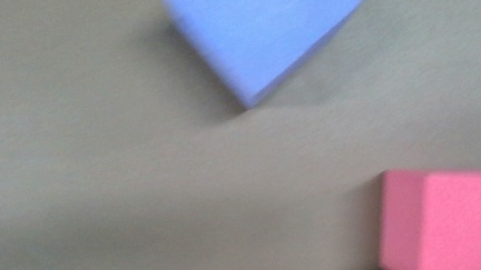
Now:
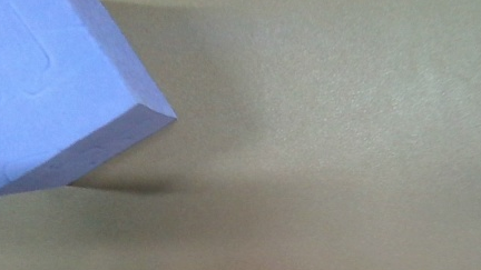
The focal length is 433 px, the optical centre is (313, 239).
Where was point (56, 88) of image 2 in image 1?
out of view
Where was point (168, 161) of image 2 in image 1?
[332, 72]
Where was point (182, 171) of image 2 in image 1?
[344, 79]
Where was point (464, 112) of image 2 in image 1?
out of view
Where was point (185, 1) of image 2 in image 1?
out of view
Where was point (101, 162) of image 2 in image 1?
[282, 79]
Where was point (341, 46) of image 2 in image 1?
out of view
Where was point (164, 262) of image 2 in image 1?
[336, 161]
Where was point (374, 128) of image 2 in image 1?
out of view
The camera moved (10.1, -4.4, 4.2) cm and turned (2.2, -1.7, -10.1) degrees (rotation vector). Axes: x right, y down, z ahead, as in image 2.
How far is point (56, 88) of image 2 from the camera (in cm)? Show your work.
Same point in image 1: out of view, so can't triangulate
Depth ≈ 13.5 cm
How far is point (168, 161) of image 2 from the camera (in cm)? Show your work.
Same point in image 1: (332, 72)
Lens distortion: small
With the camera's turn undone = (332, 72) rotated by (-2.2, 1.7, 10.1) degrees = (372, 97)
Parallax in x = 372 − 168 = 204 px
Pixels from centre = 372 − 313 = 59 px
Depth = (focal length × move right − pixels from centre × move ahead) / parallax = (433 × 10.1 − 59 × 4.2) / 204 = (4373.3 − 247.8) / 204 = 4125.5 / 204 = 20.2 cm
